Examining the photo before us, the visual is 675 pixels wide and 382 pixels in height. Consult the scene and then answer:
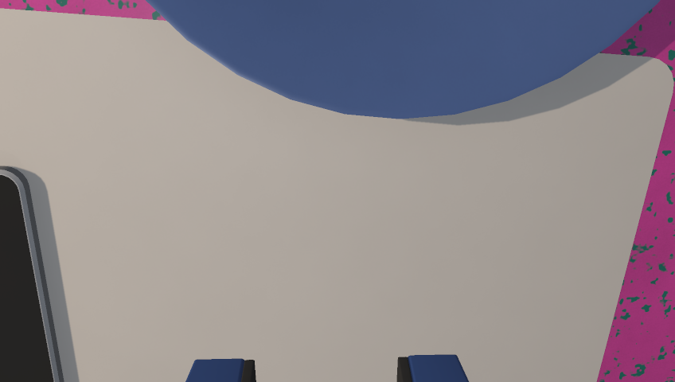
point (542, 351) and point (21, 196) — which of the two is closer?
point (21, 196)

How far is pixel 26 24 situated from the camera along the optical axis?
254 millimetres

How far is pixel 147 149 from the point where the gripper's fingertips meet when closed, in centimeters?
18.5

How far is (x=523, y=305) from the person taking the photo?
0.315m

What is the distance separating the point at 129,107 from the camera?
0.268 meters

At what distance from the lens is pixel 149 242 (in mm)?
290

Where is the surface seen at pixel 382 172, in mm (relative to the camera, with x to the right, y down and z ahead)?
(21, -9, 285)

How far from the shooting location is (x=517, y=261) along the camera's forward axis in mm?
306

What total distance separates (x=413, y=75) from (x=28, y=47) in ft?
0.539

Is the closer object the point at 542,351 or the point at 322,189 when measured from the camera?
the point at 322,189

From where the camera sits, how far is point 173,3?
0.762 feet

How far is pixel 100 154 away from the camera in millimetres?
274

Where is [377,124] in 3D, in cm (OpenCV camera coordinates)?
(1.9, -3.1, 27.7)

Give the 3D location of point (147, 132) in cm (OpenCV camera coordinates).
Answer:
(-8.6, -2.6, 27.2)

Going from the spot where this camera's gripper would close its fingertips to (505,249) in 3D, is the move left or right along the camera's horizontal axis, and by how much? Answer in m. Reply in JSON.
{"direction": "right", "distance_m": 0.086}

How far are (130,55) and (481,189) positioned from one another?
0.172 m

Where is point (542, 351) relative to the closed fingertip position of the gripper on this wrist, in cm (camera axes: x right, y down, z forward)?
(11.3, 5.0, 20.5)

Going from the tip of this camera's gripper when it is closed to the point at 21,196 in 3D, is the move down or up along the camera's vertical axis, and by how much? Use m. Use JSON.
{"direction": "up", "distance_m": 0.034}

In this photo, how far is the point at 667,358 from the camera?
332 millimetres

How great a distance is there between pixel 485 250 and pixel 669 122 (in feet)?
0.345

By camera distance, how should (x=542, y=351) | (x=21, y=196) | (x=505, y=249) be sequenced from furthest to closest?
(x=542, y=351) → (x=505, y=249) → (x=21, y=196)

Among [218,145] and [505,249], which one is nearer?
[218,145]

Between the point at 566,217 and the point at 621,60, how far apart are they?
78mm

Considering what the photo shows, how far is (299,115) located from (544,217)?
0.131 metres

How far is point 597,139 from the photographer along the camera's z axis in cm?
28.6

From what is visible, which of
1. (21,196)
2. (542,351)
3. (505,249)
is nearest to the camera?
(21,196)

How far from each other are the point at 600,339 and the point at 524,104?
0.460 feet
